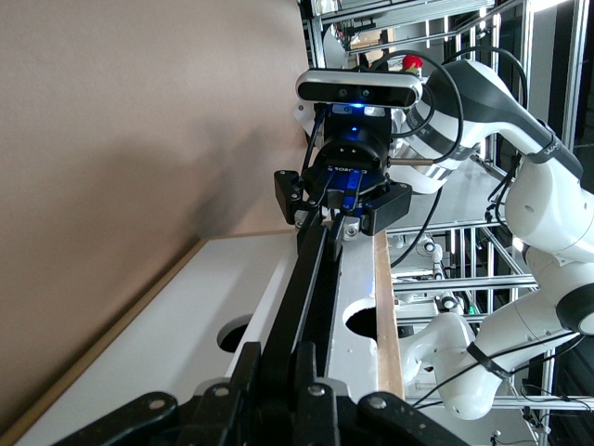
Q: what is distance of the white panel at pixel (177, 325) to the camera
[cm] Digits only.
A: 28
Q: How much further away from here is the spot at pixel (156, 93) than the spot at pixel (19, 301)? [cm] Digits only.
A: 16
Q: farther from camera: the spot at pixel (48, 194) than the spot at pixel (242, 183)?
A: nope
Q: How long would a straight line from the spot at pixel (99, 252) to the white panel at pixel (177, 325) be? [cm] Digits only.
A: 8
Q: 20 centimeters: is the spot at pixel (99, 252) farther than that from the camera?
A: yep
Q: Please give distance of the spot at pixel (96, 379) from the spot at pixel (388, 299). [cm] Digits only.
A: 21
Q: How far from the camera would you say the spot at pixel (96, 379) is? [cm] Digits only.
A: 23
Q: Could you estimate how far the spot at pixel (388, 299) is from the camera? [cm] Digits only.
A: 26
